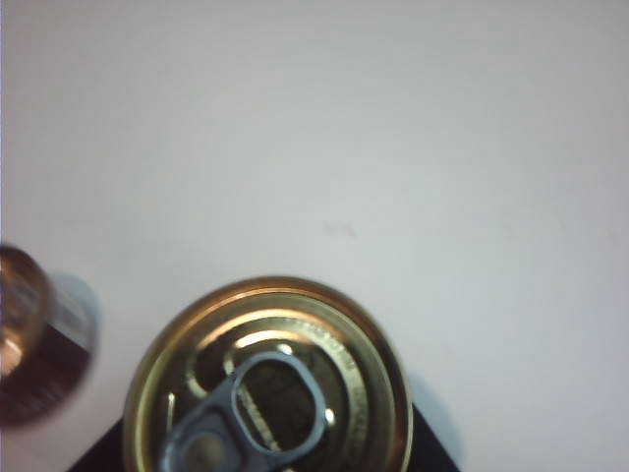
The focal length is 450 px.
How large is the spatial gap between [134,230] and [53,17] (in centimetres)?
20.8

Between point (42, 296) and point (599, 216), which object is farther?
point (599, 216)

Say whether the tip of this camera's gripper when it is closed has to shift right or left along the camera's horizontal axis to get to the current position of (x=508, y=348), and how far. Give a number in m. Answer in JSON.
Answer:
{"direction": "right", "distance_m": 0.077}

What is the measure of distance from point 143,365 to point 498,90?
0.215m

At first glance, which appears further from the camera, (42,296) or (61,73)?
(61,73)

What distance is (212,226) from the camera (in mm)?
202

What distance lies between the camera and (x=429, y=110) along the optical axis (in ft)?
0.748

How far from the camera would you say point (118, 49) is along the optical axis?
0.924 ft

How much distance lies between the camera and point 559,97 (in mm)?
224

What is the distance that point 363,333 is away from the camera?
9.1cm

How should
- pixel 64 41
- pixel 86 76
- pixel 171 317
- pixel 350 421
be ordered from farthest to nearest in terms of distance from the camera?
pixel 64 41
pixel 86 76
pixel 171 317
pixel 350 421

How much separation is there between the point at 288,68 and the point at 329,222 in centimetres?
11.0

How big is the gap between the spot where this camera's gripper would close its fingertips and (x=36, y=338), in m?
0.094

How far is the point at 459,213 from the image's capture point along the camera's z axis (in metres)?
0.194

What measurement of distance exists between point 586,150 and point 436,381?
0.129 metres

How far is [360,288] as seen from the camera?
0.589 ft

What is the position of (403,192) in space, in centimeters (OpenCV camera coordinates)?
(3.8, -1.9, 20.3)

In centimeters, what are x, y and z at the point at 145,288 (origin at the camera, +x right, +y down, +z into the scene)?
(-7.3, 2.3, 18.9)

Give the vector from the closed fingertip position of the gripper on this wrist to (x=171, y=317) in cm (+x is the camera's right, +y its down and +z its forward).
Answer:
(-5.1, -0.4, 8.5)

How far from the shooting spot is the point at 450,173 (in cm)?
20.6

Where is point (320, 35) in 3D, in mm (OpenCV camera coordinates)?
(0, -119, 269)

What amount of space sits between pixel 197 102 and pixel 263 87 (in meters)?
0.038

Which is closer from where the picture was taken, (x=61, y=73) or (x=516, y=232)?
(x=516, y=232)

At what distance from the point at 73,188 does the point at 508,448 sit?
8.64 inches

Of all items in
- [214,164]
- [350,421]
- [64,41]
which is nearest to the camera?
[350,421]

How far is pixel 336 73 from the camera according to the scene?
0.821 feet

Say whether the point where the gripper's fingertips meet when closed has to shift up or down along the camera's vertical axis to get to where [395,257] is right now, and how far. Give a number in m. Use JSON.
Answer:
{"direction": "up", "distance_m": 0.028}
